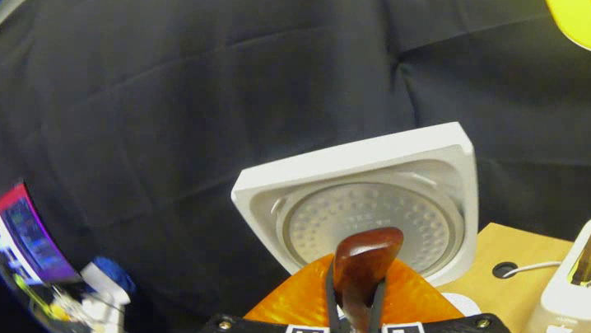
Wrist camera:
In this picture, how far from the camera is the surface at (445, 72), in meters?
0.53 m.

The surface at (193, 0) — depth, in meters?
0.69 m.

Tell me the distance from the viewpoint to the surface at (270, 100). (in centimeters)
85 cm.

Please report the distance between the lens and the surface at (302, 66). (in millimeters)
831 mm.

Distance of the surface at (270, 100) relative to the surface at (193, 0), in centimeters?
51 cm.

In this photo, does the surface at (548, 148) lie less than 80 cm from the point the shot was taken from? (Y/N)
Y.

